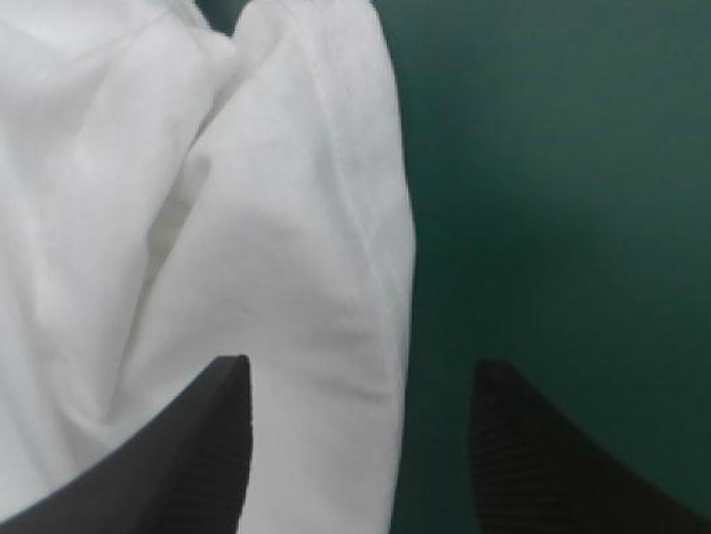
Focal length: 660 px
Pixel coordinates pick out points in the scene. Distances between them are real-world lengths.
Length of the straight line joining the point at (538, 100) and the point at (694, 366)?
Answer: about 80 millimetres
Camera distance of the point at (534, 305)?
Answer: about 174 millimetres
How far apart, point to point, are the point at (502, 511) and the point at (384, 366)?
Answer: about 78 millimetres
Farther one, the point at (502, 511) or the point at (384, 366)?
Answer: the point at (384, 366)
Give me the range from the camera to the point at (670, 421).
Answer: about 178 millimetres
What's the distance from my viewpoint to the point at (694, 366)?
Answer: about 174 millimetres
